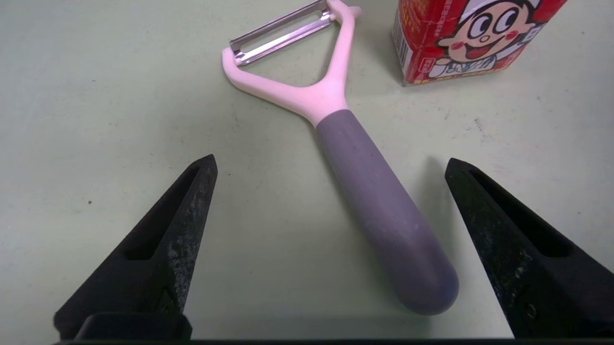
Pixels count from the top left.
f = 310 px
Q1. How wide does the hand have to open to take the grey handle? Measure in centimetres.
A1. 2.1

Q2. Before I go further, how long is the grey handle? Measure in centimetres.
A2. 8.5

Q3. How far off is the red drink carton at column 461, row 37 from the grey handle at column 419, row 269? Measure in centimetres.
A3. 8.5

